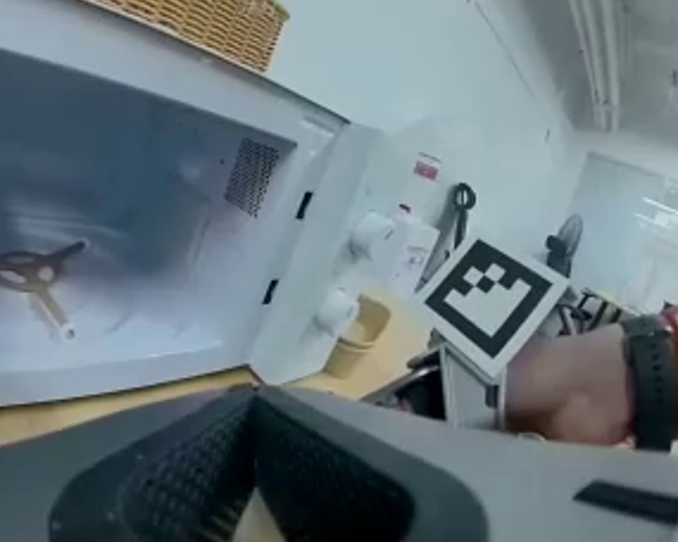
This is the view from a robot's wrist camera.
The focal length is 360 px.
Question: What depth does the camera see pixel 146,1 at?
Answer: Somewhere near 179 mm.

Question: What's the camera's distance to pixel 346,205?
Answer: About 281 mm.

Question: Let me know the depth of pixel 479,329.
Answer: It's 195 mm away.

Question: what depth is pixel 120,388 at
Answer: 230 mm or so.

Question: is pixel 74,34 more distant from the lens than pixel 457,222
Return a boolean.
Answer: False

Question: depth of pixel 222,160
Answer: Pixel 222,160 sits about 293 mm away.

